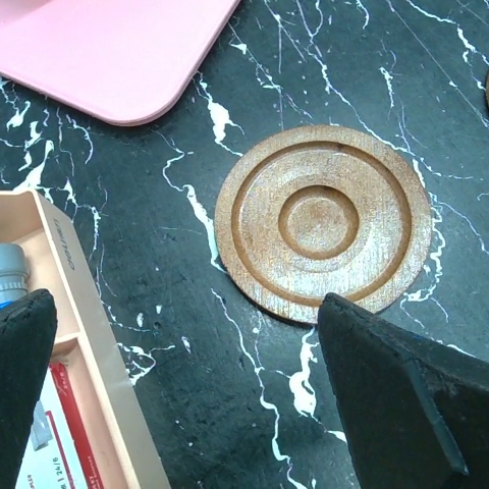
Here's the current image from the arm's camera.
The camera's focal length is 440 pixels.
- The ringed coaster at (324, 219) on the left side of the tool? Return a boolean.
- false
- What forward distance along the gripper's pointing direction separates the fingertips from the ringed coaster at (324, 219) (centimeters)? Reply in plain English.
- Moving straight along its axis, the tool tip reaches the level of the ringed coaster at (324, 219) after 7.9 centimeters.
